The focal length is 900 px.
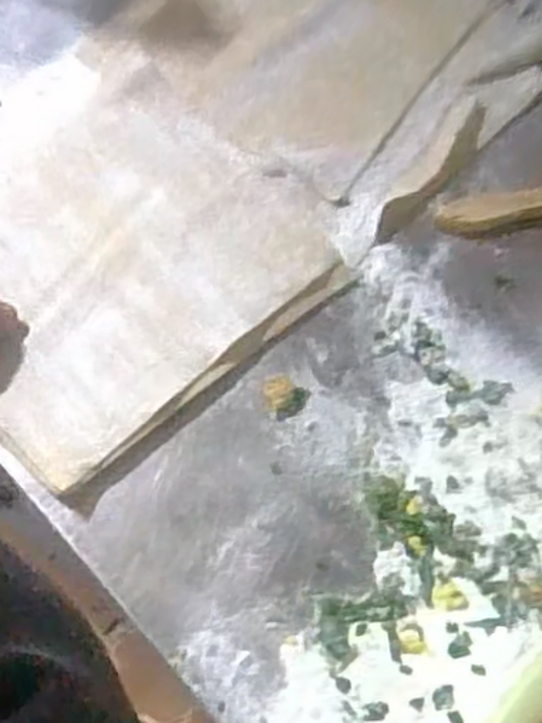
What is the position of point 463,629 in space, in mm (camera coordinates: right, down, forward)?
(125, 174, 570)

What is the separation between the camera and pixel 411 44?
2.564ft

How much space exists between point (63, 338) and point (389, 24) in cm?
37.3

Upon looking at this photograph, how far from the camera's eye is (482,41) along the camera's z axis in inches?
30.80

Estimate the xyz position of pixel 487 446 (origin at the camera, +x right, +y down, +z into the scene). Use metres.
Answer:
(0.150, 0.061, 0.638)

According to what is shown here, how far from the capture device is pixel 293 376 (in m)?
0.657

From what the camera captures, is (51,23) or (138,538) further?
(51,23)

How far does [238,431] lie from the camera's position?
25.25 inches

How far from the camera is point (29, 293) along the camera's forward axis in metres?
0.657

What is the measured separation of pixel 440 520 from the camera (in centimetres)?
60.8

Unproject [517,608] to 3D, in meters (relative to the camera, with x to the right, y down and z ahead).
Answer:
(0.160, 0.161, 0.574)

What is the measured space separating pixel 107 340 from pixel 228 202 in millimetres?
144

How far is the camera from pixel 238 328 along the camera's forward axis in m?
0.654

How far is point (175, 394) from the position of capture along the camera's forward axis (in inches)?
24.81

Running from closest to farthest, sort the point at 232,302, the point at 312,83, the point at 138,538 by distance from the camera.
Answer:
the point at 138,538 < the point at 232,302 < the point at 312,83

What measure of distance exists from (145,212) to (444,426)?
0.882 ft

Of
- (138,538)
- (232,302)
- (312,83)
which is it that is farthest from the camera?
(312,83)

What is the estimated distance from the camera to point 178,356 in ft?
2.100

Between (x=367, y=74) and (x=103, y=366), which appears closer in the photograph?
(x=103, y=366)

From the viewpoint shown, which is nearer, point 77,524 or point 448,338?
point 77,524

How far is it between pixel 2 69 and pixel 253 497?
0.404m

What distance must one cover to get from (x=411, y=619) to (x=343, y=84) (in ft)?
1.386

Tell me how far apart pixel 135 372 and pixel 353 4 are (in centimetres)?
36.5
